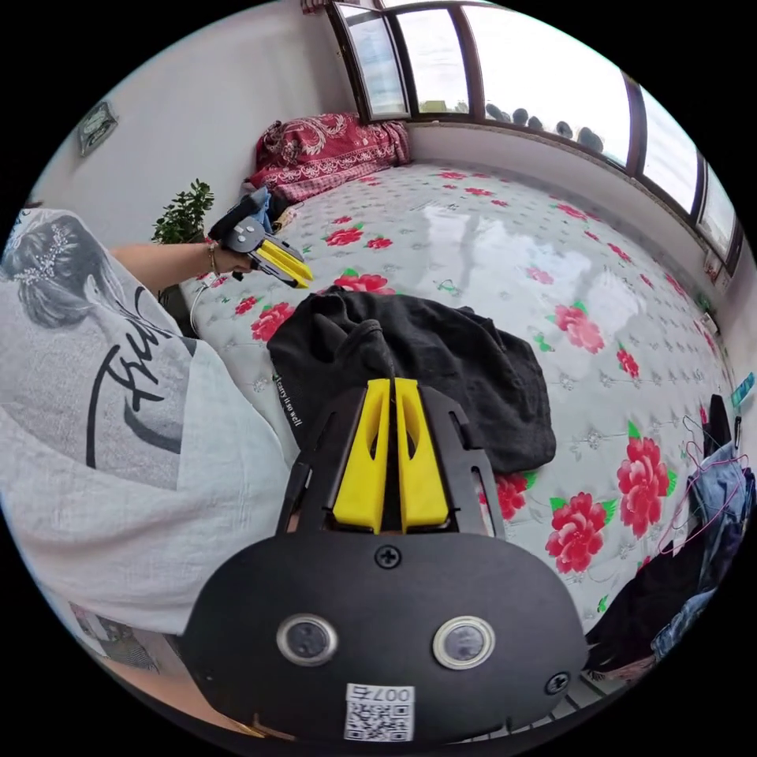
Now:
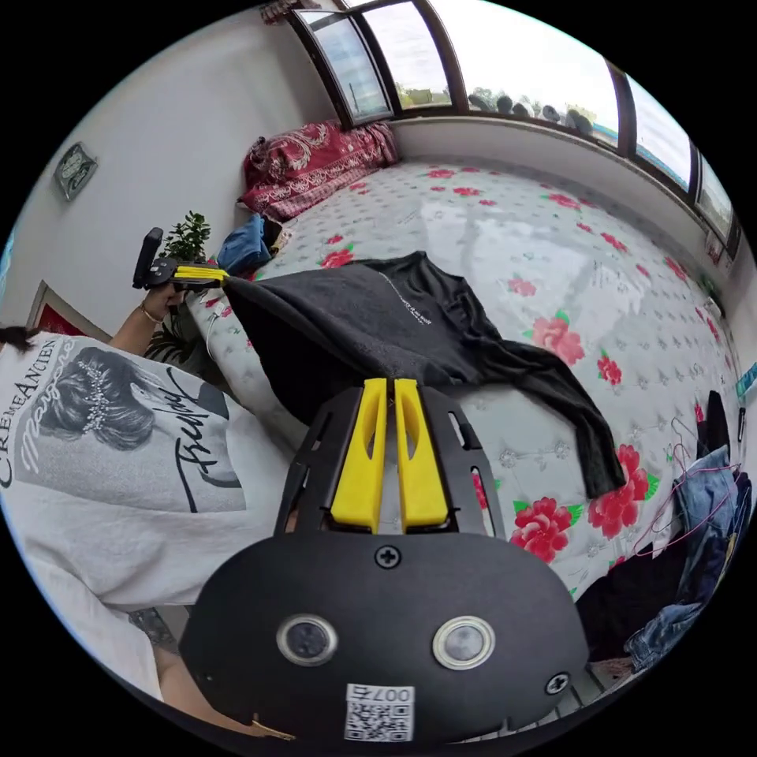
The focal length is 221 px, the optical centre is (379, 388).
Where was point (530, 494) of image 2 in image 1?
[567, 491]
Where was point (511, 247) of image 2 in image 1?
[525, 242]
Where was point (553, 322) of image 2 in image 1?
[572, 310]
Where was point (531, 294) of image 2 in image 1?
[548, 283]
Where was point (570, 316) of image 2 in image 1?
[587, 308]
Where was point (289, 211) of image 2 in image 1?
[295, 195]
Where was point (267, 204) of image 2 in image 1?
[275, 185]
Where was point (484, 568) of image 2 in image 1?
on the gripper
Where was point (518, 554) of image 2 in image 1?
on the gripper
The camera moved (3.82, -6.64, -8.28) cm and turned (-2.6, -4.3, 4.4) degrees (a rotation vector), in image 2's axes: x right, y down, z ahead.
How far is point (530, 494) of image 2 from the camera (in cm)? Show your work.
Match in image 1: (567, 491)
Lens distortion: too large to triangulate
Estimated depth ≈ 29.4 cm
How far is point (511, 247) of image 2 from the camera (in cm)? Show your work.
Match in image 1: (525, 242)
Lens distortion: too large to triangulate
Estimated depth ≈ 52.2 cm
